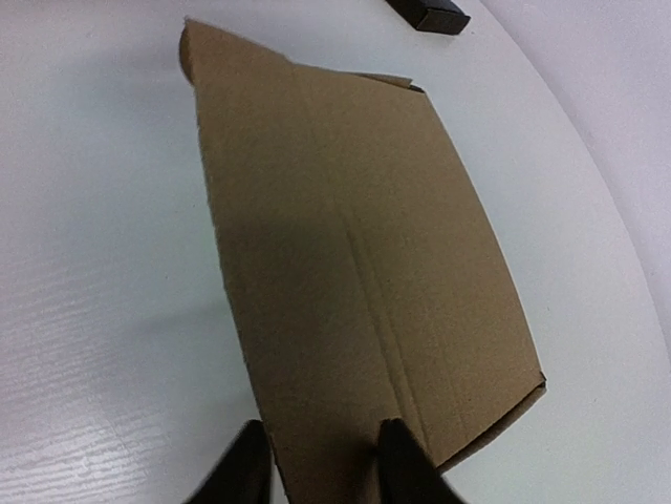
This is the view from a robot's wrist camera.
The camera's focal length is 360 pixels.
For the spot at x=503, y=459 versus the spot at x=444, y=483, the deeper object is the spot at x=503, y=459.
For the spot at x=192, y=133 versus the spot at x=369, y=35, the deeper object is the spot at x=369, y=35.
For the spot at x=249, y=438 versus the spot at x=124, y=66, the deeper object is the spot at x=124, y=66.
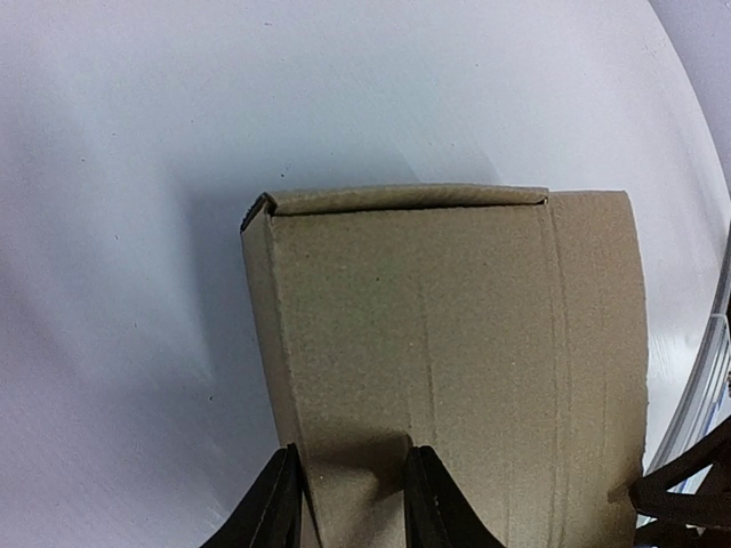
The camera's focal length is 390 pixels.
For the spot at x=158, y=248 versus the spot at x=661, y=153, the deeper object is the spot at x=661, y=153.
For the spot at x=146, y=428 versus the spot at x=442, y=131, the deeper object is the spot at x=442, y=131.
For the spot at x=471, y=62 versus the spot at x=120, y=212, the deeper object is the spot at x=471, y=62.
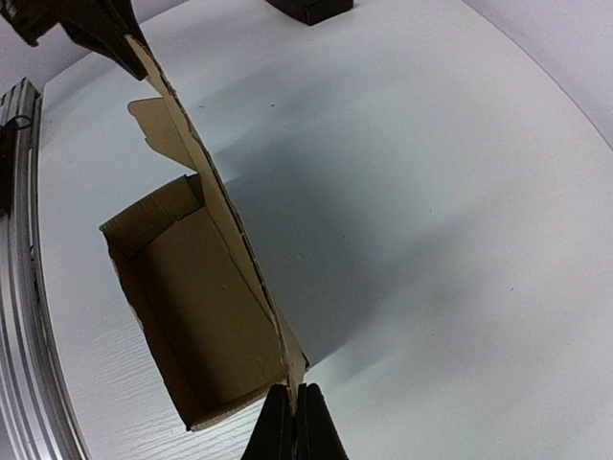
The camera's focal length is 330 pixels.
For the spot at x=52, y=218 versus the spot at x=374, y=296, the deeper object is the spot at x=52, y=218.
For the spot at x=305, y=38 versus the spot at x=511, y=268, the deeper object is the spot at x=305, y=38.
